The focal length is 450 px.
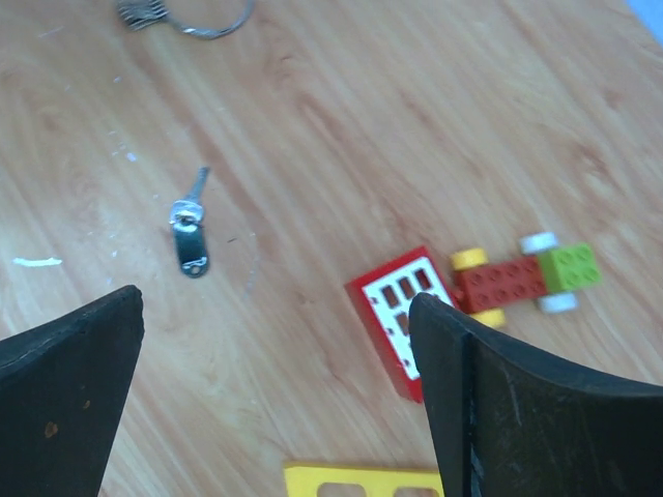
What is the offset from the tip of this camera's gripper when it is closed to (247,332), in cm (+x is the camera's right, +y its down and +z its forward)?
(-4.5, 4.7, 18.6)

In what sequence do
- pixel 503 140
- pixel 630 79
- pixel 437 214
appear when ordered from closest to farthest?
pixel 437 214 < pixel 503 140 < pixel 630 79

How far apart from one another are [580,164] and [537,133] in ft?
0.159

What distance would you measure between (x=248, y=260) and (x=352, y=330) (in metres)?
0.099

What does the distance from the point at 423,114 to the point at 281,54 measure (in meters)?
0.136

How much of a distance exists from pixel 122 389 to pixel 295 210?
0.248m

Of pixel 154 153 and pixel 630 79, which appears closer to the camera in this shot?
pixel 154 153

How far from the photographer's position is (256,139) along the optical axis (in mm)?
366

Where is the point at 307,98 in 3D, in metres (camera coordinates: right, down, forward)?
(-0.022, -0.129, 0.382)

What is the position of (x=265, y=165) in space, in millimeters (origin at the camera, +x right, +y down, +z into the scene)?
(-55, -69, 363)

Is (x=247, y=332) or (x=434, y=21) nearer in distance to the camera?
(x=247, y=332)

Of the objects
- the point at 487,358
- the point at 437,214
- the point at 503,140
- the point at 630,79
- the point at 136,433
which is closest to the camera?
the point at 487,358

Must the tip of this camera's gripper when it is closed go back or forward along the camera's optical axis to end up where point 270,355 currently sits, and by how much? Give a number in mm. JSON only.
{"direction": "forward", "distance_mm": 186}

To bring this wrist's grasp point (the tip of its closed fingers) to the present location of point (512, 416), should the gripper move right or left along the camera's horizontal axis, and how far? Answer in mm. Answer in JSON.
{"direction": "right", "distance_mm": 51}

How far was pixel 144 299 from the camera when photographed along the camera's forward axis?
0.324 m

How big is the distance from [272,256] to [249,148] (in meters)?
0.092

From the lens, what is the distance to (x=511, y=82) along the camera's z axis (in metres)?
0.426

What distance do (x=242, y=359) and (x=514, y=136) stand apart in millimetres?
308

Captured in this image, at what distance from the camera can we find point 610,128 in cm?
43.7

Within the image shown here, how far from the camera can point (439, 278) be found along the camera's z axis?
1.109 feet

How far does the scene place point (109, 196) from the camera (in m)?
0.333

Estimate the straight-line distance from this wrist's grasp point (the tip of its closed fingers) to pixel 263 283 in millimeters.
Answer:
199

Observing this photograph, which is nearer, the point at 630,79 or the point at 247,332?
the point at 247,332

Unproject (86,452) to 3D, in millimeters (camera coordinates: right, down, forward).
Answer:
(-59, 50, 102)

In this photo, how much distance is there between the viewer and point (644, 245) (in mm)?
418

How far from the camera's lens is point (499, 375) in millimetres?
86

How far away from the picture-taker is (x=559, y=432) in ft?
0.223
